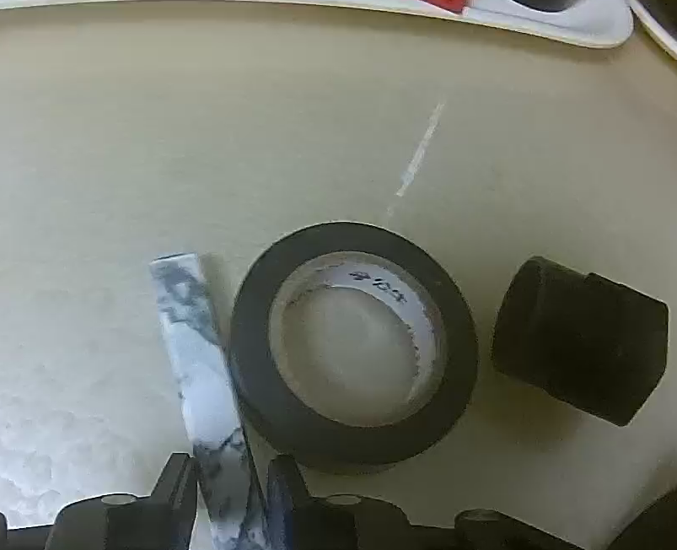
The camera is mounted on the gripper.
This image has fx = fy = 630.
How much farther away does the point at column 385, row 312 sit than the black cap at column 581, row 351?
28 mm

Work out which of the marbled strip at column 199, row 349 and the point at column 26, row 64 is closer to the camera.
the marbled strip at column 199, row 349

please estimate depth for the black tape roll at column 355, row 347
190 mm

